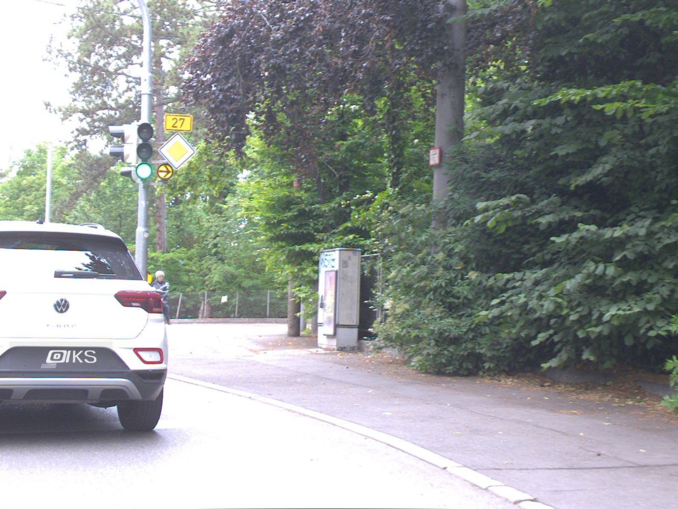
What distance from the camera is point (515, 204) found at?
46.8 feet

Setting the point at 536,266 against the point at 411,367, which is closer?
the point at 536,266

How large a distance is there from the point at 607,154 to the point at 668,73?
3.20 ft

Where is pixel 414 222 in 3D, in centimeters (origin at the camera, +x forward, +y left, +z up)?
(1722, -89, 38)

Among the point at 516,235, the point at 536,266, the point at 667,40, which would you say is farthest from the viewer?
the point at 536,266

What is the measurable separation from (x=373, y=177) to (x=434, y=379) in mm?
6799

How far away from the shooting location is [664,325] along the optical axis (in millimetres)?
12657

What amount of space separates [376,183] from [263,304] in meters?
35.1

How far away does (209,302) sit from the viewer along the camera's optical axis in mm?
61469

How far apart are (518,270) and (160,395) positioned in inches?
262

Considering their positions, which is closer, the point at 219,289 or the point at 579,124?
the point at 579,124

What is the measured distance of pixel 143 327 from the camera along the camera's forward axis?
971 centimetres

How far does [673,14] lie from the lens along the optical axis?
42.3 feet

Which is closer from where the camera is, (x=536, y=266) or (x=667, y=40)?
(x=667, y=40)

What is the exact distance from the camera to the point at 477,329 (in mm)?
15316

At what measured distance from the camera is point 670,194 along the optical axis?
13.3 metres

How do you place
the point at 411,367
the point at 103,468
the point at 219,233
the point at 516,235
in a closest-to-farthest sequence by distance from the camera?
the point at 103,468, the point at 516,235, the point at 411,367, the point at 219,233

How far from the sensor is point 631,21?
43.4 ft

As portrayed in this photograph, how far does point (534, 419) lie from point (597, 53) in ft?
12.4

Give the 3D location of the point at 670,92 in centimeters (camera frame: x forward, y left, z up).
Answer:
(1340, -305, 148)

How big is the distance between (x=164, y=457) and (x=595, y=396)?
17.7ft

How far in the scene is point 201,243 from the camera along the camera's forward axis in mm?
65036

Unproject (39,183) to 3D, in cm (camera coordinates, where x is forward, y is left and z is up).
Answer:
(7928, 1641, 384)
